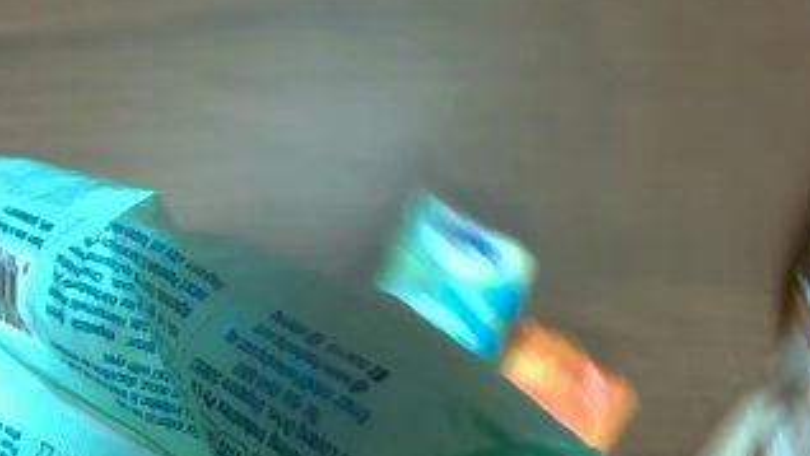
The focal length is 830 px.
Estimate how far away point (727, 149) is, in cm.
34.3
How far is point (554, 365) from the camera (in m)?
0.317
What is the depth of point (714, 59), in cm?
34.3
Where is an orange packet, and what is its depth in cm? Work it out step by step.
Location: (551, 368)
Opposite edges: (509, 339), (623, 425)
Span in the image = sqrt((623 - 509)^2 + (425 - 339)^2) = 143 px
Physical span: about 5.5 cm
Depth = focal length * physical span / span in the image = 830 * 5.5 / 143 = 31.9 cm
